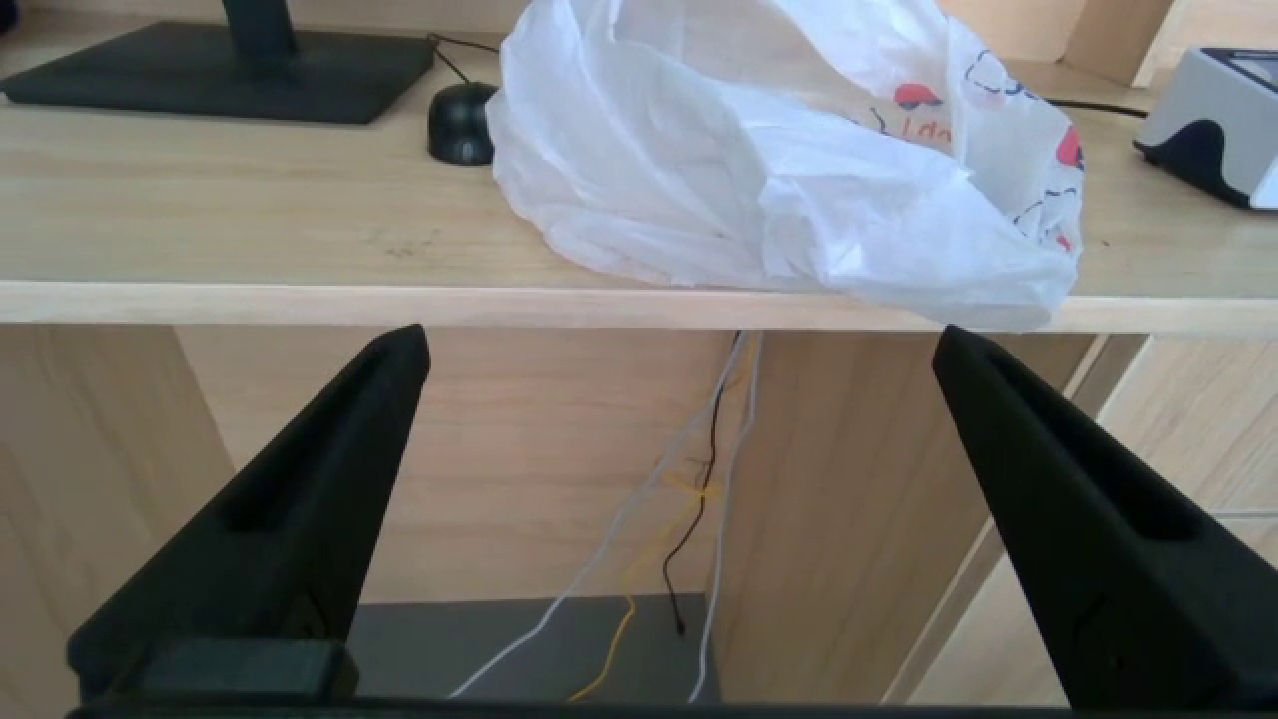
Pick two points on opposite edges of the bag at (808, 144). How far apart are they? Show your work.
Actual size ≈ 29.8 cm
Opposite edges: (492, 99), (1083, 184)
Size in the image = √((1083 - 492)² + (184 - 99)²) = 597 px
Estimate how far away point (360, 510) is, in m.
0.097
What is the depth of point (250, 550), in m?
0.076
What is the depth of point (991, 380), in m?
0.112
